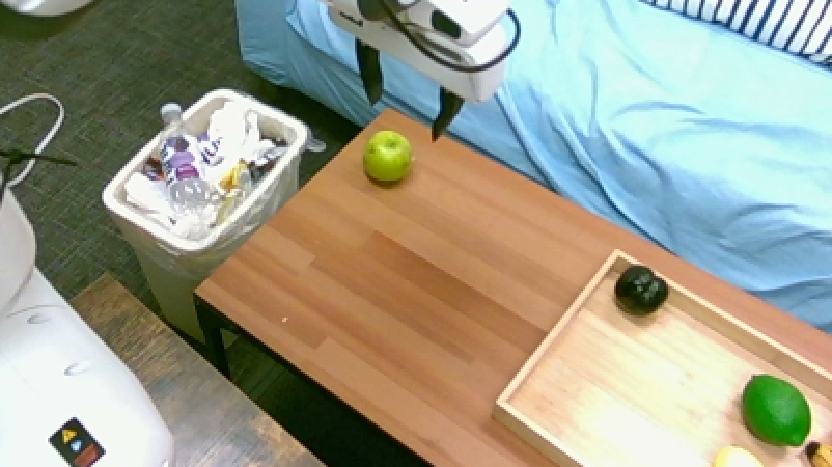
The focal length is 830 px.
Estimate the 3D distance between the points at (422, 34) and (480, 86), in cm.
7.7
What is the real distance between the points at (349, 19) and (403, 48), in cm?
7.3
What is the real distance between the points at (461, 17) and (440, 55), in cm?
7.0
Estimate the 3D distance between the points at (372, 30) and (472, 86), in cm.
12.6
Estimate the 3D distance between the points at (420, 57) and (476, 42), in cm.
8.4
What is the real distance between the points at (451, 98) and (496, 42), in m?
0.094
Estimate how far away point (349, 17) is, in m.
0.867
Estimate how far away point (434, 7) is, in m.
0.738
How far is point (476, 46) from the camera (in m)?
0.747
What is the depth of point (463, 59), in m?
0.777
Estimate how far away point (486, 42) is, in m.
0.753
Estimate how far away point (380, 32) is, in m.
0.843
